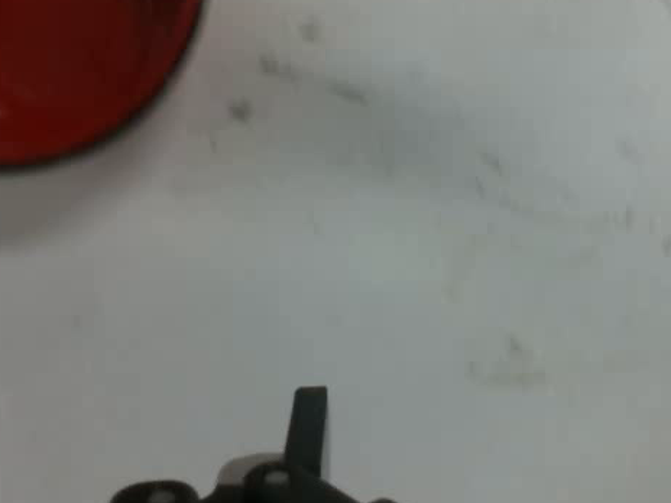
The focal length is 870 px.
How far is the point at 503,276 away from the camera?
34.5 cm

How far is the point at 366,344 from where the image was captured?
13.61 inches

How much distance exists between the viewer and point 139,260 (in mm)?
353

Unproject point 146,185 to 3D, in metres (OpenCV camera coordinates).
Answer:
(-0.075, -0.026, 0.354)

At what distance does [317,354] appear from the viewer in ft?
1.137

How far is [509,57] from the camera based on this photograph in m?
0.348

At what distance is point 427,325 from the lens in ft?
1.132

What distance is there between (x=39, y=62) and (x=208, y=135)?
0.226ft

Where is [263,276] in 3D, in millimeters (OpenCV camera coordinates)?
(-28, 10, 349)

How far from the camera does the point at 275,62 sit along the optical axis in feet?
1.156

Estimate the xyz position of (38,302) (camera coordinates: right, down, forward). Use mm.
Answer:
(-117, 20, 354)

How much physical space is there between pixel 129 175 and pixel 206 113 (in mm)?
39

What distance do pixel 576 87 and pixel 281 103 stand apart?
118 mm

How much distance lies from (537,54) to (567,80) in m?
0.016

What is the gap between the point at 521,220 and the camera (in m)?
0.345

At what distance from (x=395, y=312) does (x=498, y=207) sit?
59 millimetres

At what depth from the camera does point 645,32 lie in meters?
0.346

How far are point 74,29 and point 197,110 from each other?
55mm
